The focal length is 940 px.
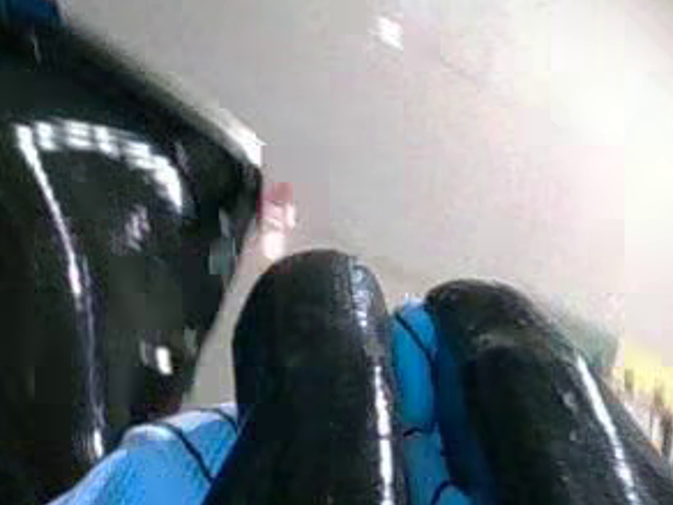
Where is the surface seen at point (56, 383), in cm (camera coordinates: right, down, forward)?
(-16.8, 7.8, 55.3)

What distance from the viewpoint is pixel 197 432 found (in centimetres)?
9.8

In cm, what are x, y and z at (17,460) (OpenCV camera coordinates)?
(-19.0, 12.3, 55.0)

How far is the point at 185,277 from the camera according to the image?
64.6 centimetres

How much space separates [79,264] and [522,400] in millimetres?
529

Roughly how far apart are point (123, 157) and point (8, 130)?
0.079m

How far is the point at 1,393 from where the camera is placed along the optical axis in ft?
1.784

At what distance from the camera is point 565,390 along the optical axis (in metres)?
0.069

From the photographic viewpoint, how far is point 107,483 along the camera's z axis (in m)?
0.092

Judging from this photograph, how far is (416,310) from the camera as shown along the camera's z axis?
91 mm

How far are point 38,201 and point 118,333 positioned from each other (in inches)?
3.73

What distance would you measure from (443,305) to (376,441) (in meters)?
0.024

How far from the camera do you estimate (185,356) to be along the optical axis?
2.088ft

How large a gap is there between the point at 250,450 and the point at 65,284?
52.0 centimetres

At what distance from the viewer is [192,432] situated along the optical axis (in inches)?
3.85

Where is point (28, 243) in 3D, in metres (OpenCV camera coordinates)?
(-0.185, -0.006, 0.556)

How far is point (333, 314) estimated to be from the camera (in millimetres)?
76
